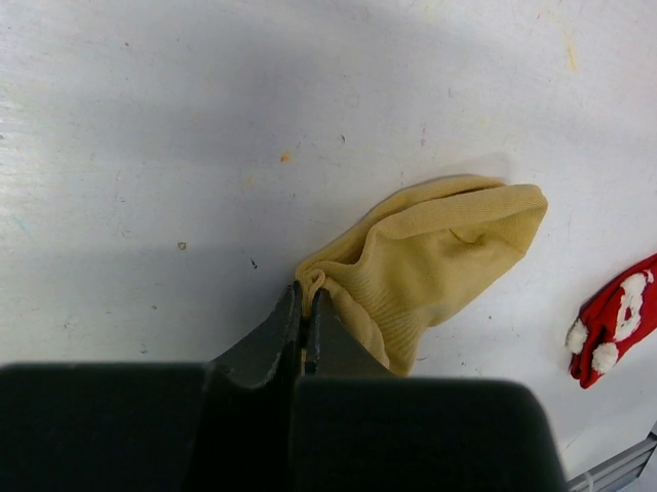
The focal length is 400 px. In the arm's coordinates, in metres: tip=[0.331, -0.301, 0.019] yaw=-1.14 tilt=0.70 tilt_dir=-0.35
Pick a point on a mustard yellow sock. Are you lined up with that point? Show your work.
Mustard yellow sock: at (429, 248)
Going straight down, the gripper lands at: (300, 286)
Gap right in the image ≈ 0.047 m
Gap up in the image ≈ 0.014 m
Image right, in the arm's axes = (cos(yaw), sin(yaw)) = (cos(-1.14), sin(-1.14)) = (0.418, -0.909)
Image up, in the arm's axes = (-sin(yaw), cos(yaw)) = (0.909, 0.418)
Move = gap right · image right + gap up · image up = 0.047 · (0.418, -0.909) + 0.014 · (0.909, 0.418) = (0.032, -0.037) m
Target = tip + move = (0.331, -0.301) + (0.032, -0.037) = (0.363, -0.338) m
Distance to move = √(0.032² + (-0.037)²) = 0.049 m
Lined up (within 0.02 m)? 0.049 ≥ 0.02, so no
